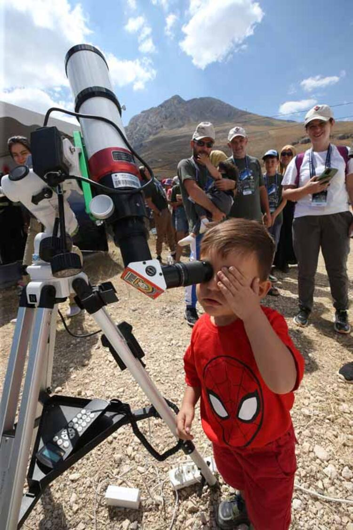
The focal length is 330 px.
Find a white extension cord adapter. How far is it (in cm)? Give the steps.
Location: (189, 473)
Opposite edges: (170, 480), (214, 462)
Size in the image = sqrt((214 - 170)^2 + (480 - 462)^2) = 48 px
True size ≈ 21.6 cm
Distance = focal length * true size / size in the image = 330 * 21.6 / 48 = 148.5 cm
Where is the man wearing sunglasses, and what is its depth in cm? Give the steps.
Location: (196, 194)
Opposite edges: (190, 325), (201, 121)
Size in the image = sqrt((201 - 190)^2 + (325 - 121)^2) = 204 px
True size ≈ 158.1 cm
Distance = focal length * true size / size in the image = 330 * 158.1 / 204 = 255.8 cm
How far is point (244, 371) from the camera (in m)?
1.089
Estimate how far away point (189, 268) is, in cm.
96.5
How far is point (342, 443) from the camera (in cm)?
167.4
